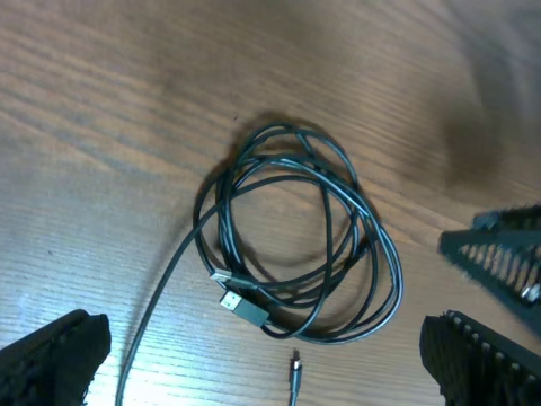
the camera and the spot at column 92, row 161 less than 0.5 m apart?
Yes.

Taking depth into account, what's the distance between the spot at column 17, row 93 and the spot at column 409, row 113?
31.0 cm.

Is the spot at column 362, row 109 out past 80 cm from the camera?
No.

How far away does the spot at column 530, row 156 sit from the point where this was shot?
38.8 cm.

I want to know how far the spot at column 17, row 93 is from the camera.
23.7 cm.

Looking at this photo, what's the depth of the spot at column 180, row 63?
26.9 cm.

